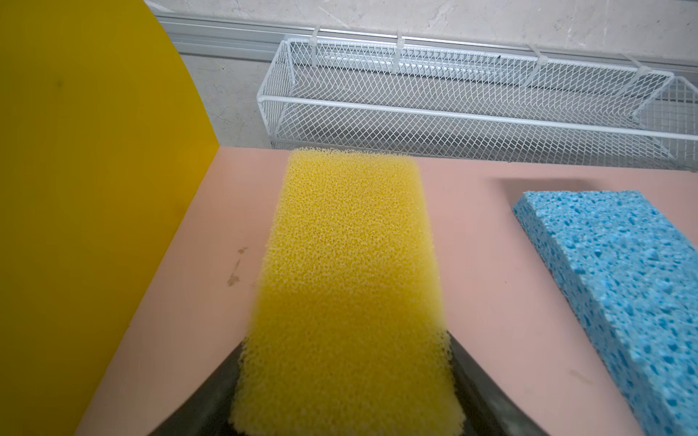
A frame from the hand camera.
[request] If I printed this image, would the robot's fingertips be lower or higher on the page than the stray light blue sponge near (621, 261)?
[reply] lower
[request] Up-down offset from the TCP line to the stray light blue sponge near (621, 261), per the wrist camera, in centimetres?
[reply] up by 1.3 cm
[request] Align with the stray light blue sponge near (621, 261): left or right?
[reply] right
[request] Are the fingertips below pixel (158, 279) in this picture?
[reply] yes
